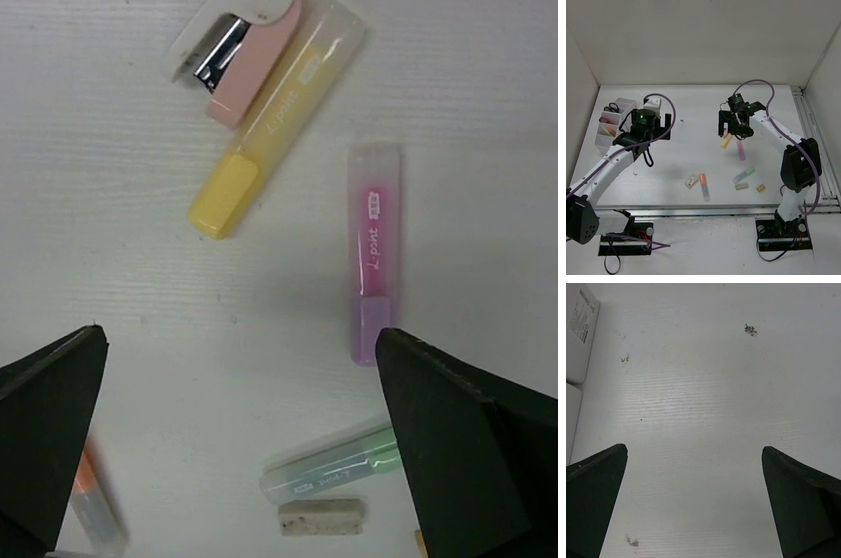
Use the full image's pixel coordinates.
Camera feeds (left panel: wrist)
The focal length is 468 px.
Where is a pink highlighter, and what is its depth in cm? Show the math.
Pixel: (375, 255)
Opposite edges: (374, 144), (374, 365)
Apparent size = 365 - 144 = 221 px
Actual size ≈ 11.2 cm
Depth = focal length · actual size / apparent size = 468 · 11.2 / 221 = 23.7 cm
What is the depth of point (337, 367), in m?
0.27
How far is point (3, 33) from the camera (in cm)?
21.6
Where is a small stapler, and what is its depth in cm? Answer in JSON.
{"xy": [237, 44], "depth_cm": 18.7}
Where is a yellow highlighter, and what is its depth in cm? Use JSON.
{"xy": [274, 121], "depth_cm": 20.4}
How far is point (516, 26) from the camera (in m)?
0.19
